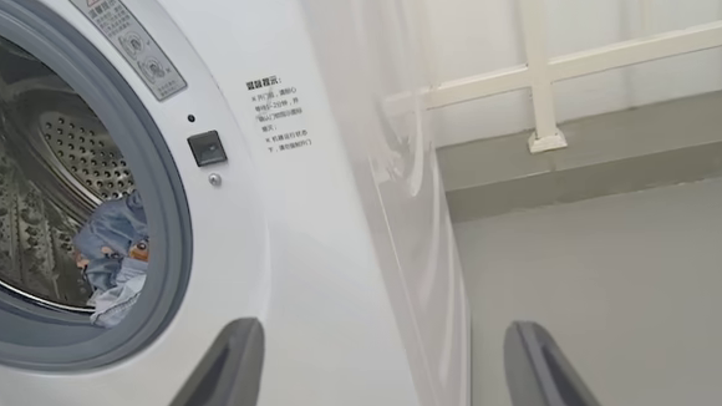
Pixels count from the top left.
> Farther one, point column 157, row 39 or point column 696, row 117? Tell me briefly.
Farther: point column 696, row 117
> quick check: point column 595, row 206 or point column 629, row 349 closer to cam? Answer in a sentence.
Point column 629, row 349 is closest.
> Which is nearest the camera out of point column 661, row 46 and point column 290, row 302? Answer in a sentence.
Point column 290, row 302 is closer to the camera.
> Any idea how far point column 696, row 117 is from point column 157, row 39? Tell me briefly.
About 117.5 centimetres.
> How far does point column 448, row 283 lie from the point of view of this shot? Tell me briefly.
Looks like 75.9 centimetres.
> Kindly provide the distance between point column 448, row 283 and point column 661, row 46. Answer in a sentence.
My estimate is 79.8 centimetres.
